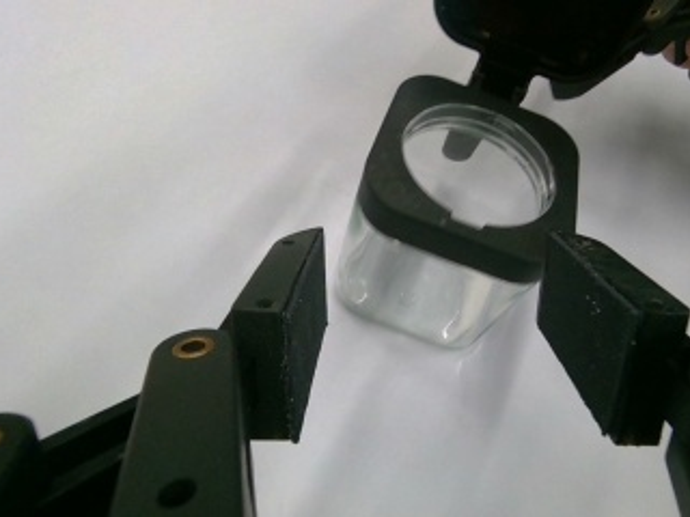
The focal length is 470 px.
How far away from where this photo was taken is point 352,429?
0.607ft

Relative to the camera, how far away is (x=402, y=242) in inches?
5.88

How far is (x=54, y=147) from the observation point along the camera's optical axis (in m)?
0.237

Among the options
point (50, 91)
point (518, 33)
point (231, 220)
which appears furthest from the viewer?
point (50, 91)

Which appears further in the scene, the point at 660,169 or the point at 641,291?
the point at 660,169

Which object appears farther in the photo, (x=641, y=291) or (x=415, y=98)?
(x=415, y=98)

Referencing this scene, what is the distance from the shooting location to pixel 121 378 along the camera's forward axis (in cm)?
18.5

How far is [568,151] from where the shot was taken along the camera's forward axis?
0.560 ft

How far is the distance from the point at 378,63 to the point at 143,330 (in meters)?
0.223

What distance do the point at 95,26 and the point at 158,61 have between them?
45 millimetres

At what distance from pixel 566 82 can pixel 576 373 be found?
0.451ft

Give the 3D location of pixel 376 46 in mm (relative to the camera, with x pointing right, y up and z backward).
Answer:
(22, 147, -322)

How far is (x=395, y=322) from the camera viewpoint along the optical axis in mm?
207

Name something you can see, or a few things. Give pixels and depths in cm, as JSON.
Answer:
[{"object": "jar", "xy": [460, 216], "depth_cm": 14.4}]

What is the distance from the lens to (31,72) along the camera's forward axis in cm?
26.1

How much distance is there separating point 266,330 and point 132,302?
14.6 centimetres

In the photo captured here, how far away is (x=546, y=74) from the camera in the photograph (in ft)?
0.585

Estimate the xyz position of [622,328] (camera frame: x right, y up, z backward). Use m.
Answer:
(0.046, -0.012, -0.073)
